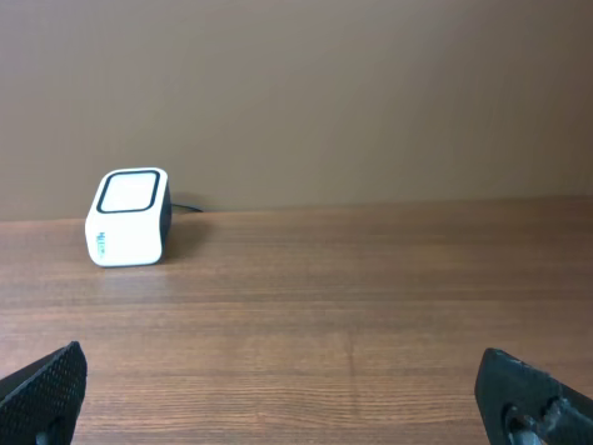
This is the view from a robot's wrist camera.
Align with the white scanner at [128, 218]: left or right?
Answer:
left
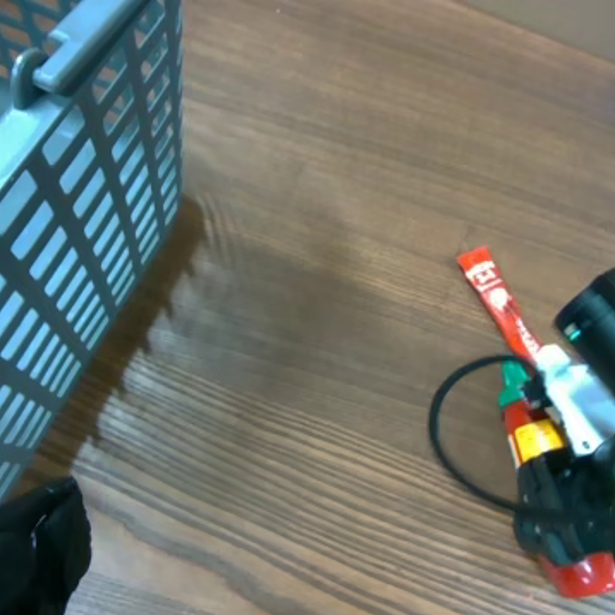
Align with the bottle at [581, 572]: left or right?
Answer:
right
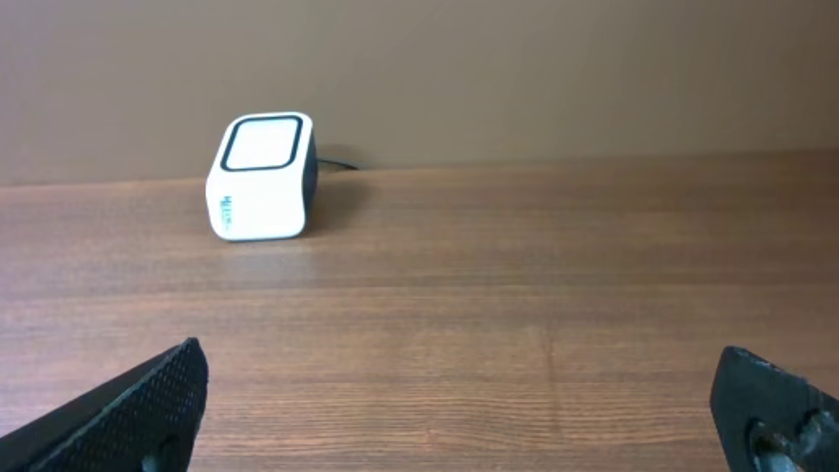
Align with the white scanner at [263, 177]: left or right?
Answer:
left
